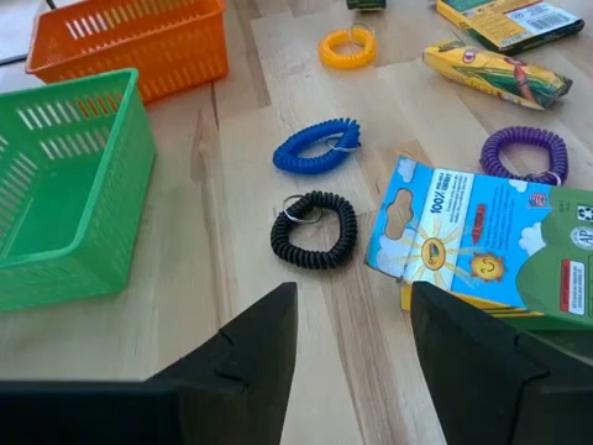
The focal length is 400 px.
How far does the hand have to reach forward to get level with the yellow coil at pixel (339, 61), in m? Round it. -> Looks like 0.25 meters.
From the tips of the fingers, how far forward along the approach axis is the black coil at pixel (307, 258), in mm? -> 95 millimeters more.
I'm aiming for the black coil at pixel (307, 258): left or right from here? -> The answer is left.
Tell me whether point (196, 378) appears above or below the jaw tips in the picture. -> In the picture, point (196, 378) is below the jaw tips.
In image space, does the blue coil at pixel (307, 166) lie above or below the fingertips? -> In the image, the blue coil at pixel (307, 166) is above the fingertips.
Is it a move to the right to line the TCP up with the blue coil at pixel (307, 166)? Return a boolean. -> False
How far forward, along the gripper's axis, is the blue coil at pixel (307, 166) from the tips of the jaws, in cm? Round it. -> 16 centimeters in the pointing direction.
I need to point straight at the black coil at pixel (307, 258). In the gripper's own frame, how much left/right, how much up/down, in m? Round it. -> Shift 0.02 meters to the left and 0.03 meters down.
